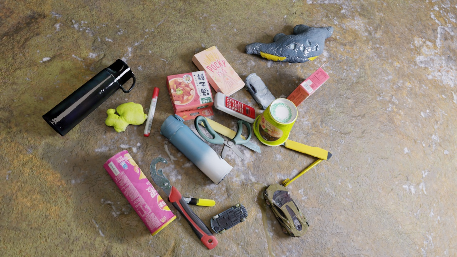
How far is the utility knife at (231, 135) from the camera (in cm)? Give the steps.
Opposite edges: (200, 122), (260, 151)
Actual size across the view ≈ 19.2 cm
Size in the image = √((260 − 200)² + (151 − 122)²) = 67 px
Focal length ≈ 330 px
Distance = focal length × actual size / size in the image = 330 × 19.2 / 67 = 94.6 cm
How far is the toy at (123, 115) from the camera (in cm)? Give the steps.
Opposite edges: (105, 124), (143, 109)
Actual size across the view ≈ 10.9 cm
Size in the image = √((143 − 105)² + (124 − 109)²) = 41 px
Distance = focal length × actual size / size in the image = 330 × 10.9 / 41 = 87.7 cm
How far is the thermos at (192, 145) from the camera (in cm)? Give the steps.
Opposite edges: (165, 120), (226, 176)
Actual size across the view ≈ 22.1 cm
Size in the image = √((226 − 165)² + (176 − 120)²) = 83 px
Distance = focal length × actual size / size in the image = 330 × 22.1 / 83 = 87.9 cm
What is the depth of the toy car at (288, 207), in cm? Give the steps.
Opposite edges: (270, 184), (301, 236)
Actual size across the view ≈ 16.4 cm
Size in the image = √((301 − 270)² + (236 − 184)²) = 61 px
Distance = focal length × actual size / size in the image = 330 × 16.4 / 61 = 88.7 cm
